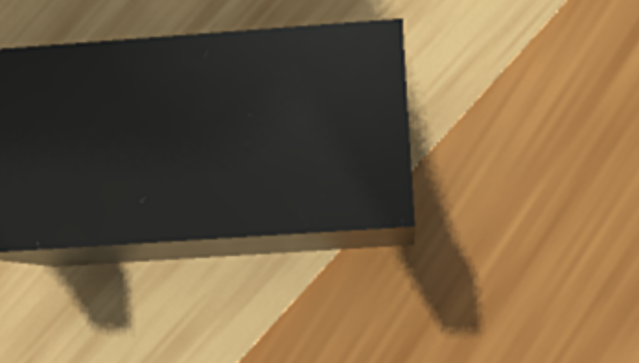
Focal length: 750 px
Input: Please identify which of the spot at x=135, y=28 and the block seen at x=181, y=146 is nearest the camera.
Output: The block seen at x=181, y=146, it seems.
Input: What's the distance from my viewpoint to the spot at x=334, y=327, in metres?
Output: 0.177 metres from the camera.
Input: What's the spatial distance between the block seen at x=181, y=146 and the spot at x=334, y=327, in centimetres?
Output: About 6.0 centimetres apart.
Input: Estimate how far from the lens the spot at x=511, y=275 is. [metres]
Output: Somewhere near 0.174 metres.
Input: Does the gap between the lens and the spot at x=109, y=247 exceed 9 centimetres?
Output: yes
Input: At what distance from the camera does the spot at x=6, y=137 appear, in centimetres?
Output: I'd estimate 14.8 centimetres.
